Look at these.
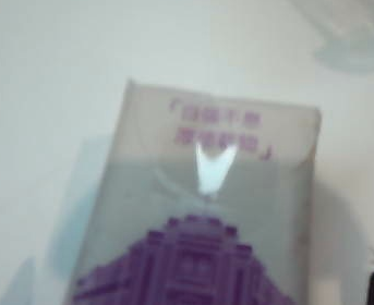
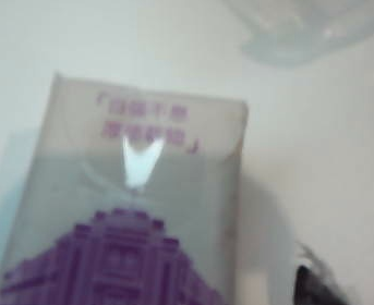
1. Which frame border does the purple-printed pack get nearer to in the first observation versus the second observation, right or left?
right
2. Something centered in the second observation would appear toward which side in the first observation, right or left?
right
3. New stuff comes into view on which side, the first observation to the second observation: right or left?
right
